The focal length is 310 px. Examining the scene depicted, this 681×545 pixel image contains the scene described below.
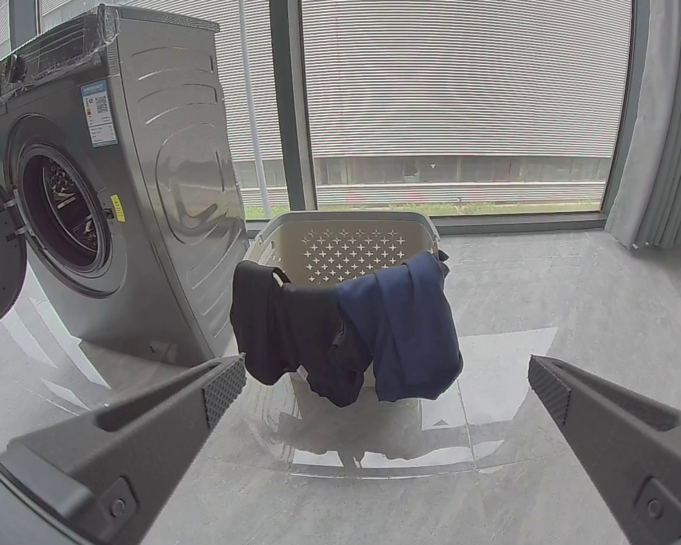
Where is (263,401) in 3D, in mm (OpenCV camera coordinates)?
(-188, 316, 731)

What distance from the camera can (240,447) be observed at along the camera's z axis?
637 mm

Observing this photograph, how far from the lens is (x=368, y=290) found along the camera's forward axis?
520 mm

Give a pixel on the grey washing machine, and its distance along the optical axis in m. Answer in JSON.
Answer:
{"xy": [131, 166], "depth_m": 0.469}

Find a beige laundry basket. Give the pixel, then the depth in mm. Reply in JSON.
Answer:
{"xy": [342, 241], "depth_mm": 771}

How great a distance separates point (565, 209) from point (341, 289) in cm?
132.8

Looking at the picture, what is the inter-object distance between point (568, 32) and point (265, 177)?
1.428 m

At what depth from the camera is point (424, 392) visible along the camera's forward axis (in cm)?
57.2

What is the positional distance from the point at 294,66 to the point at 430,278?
0.873 metres

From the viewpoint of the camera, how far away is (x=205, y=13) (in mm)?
855

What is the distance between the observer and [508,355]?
2.454 ft

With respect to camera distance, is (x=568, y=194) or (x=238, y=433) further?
(x=568, y=194)

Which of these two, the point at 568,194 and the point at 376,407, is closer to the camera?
the point at 376,407

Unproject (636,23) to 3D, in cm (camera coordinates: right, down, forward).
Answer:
(123.6, -97.5, 61.8)

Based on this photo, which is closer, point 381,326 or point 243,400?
point 381,326

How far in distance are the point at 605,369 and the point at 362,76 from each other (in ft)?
4.090

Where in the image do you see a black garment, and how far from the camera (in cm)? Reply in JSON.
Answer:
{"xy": [289, 332], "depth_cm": 57.7}

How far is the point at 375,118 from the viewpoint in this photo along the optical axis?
3.546 ft

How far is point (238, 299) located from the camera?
56.8cm

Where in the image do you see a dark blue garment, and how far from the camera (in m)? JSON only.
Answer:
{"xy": [402, 324], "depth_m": 0.508}

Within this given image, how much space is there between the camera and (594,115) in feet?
3.058
